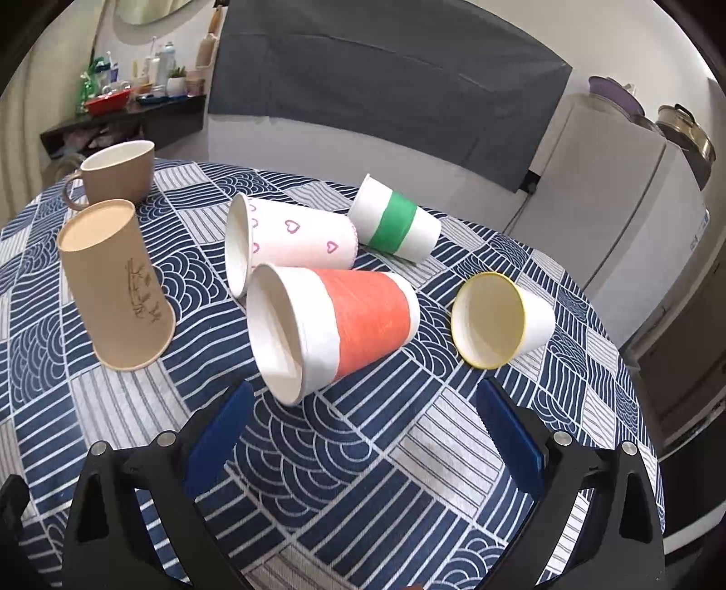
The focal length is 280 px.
distance between the orange-and-white paper cup located at (318, 324) and the tan cup located at (127, 316)	11.0 centimeters.
distance between the yellow-rimmed cup located at (500, 320) and the heart-print cup located at (283, 234)	17.1 centimeters.
the orange-and-white paper cup located at (318, 324) aperture needed	5.9 centimeters.
approx. length of the orange-and-white paper cup located at (318, 324)	9.9 centimeters.
more remote of the yellow-rimmed cup located at (500, 320) and the tan cup located at (127, 316)	The yellow-rimmed cup.
the orange-and-white paper cup located at (318, 324) observed depth	11.9 centimeters.
